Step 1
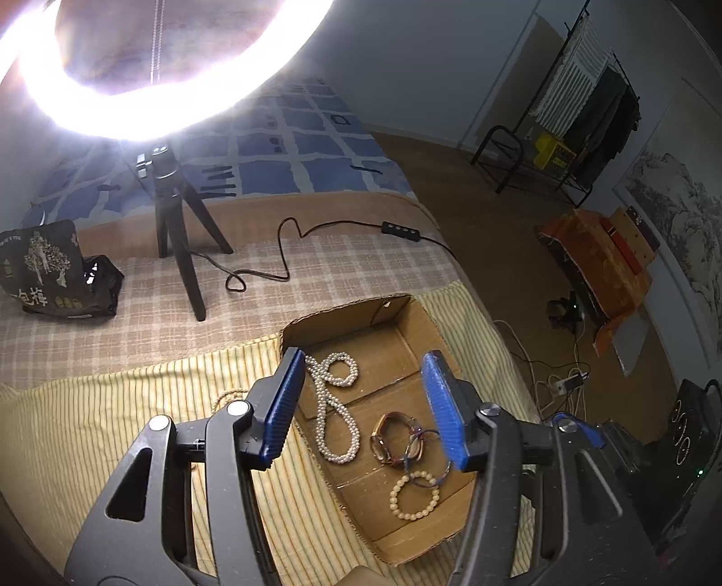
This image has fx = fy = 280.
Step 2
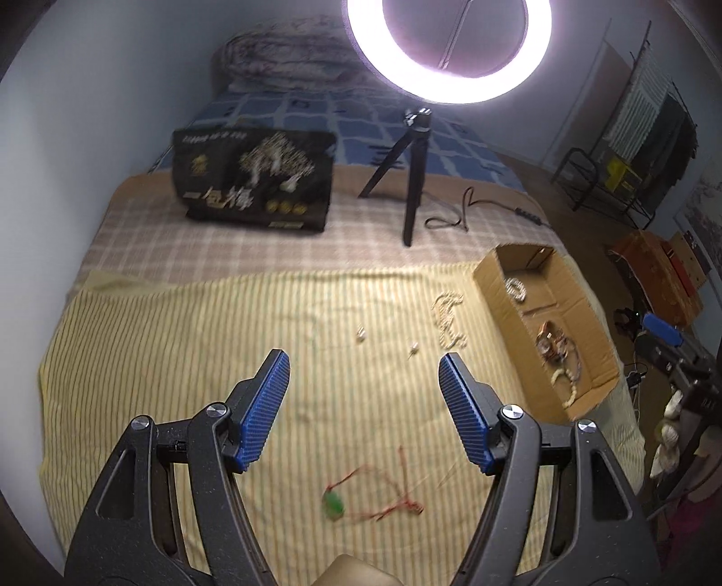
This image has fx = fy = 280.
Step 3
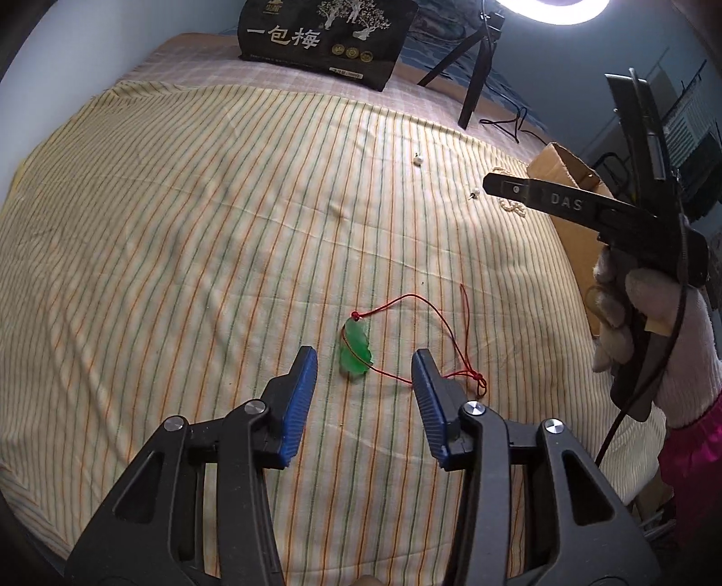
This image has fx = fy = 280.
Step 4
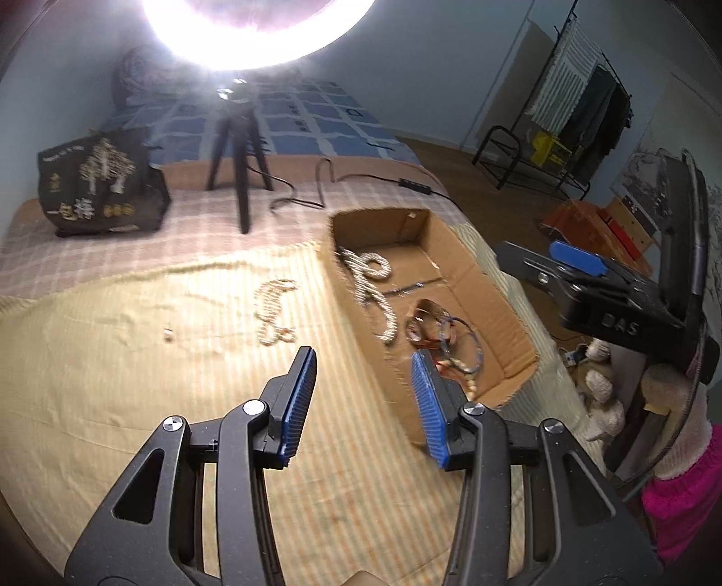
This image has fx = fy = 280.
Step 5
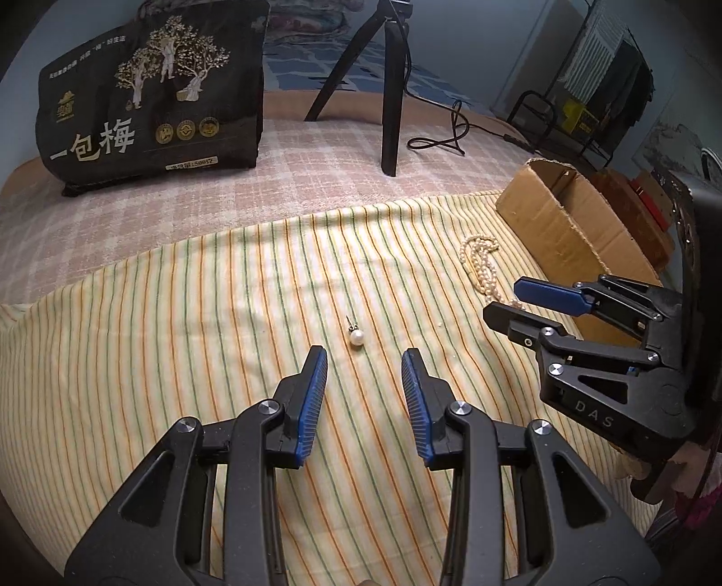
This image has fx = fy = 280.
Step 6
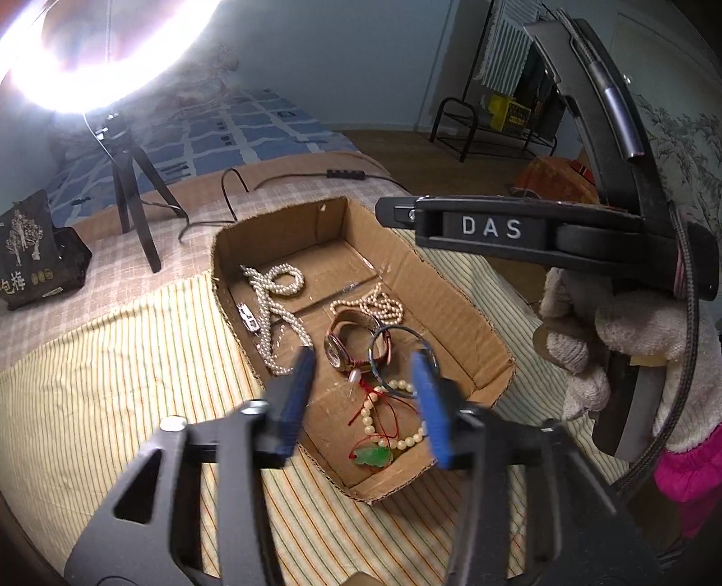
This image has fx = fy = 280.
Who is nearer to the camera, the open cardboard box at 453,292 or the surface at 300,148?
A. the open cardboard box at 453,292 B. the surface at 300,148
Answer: A
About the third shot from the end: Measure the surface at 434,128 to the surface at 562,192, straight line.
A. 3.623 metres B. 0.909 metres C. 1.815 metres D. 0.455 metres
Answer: C
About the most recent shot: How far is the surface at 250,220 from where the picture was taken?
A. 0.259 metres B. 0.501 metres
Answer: A
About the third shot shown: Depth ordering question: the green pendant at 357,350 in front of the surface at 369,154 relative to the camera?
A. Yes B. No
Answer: A
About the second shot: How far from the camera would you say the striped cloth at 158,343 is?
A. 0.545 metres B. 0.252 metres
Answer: B
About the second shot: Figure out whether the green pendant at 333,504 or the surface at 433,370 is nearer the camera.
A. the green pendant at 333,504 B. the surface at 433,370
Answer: A
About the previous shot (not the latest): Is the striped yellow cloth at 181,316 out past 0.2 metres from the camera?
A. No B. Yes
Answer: A
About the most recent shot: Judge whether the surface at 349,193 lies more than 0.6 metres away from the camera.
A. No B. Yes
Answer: A
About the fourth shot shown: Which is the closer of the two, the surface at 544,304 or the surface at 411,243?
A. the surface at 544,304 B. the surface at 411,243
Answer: B
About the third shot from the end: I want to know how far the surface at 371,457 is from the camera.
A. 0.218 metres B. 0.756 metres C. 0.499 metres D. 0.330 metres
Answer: A
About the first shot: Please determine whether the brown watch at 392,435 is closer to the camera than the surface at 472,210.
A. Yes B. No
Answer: A
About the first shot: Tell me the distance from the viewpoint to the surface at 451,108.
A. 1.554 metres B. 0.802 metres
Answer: A
